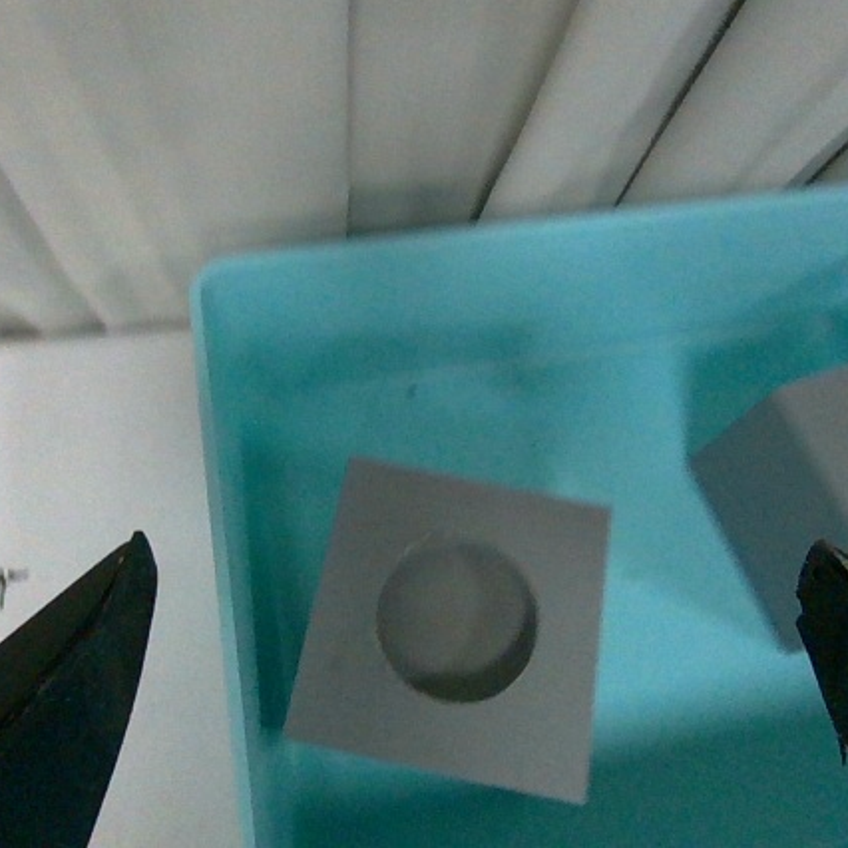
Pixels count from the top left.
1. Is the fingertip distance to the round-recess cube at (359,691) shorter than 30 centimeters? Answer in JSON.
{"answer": true}
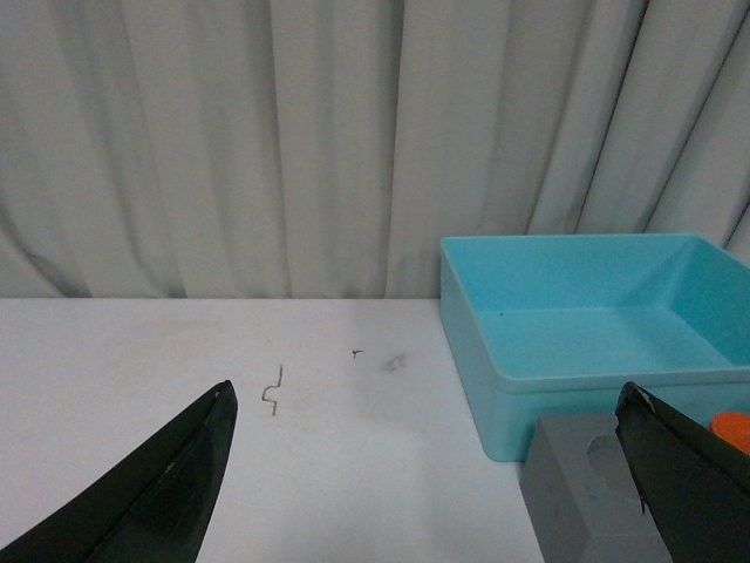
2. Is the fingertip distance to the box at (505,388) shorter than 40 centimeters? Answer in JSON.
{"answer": true}
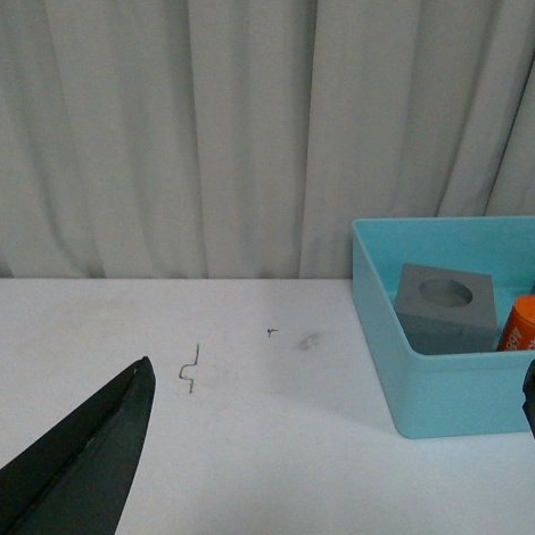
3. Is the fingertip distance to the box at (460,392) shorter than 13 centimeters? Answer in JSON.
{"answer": false}
